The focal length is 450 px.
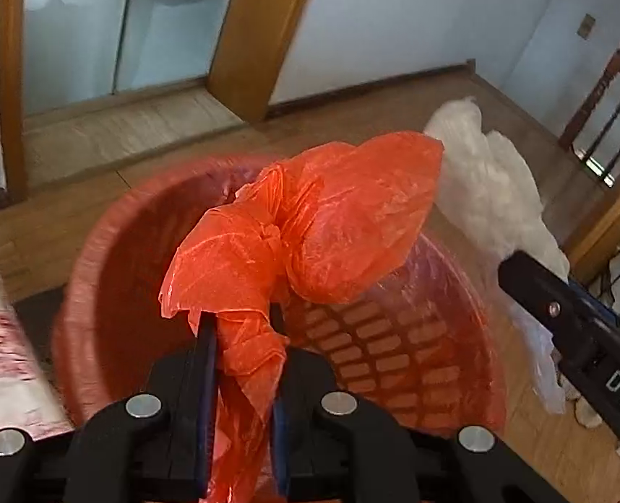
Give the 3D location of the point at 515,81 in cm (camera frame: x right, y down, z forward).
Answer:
(234.8, -179.7, 432.1)

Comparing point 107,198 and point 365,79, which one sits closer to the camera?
point 107,198

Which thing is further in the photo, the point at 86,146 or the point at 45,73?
the point at 86,146

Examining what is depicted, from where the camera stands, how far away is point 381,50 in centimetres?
213.1

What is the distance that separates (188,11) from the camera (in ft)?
4.604

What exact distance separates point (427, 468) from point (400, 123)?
7.705 ft

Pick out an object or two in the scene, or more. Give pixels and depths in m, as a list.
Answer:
- red basket (397,338): 0.377 m
- crumpled orange plastic bag (310,230): 0.121 m

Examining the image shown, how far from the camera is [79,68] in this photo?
1.233 meters

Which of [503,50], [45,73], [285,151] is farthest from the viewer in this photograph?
[503,50]

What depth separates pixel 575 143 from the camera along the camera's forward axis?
11.673 feet

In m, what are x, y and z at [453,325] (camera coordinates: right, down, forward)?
(0.110, 0.058, 0.326)

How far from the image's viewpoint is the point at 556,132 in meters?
4.024

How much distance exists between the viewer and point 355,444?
0.231 feet

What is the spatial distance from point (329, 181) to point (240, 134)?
5.262 ft

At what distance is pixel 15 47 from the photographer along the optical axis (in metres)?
0.722

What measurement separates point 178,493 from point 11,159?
1.167 metres

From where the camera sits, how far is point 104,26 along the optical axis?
1180 millimetres
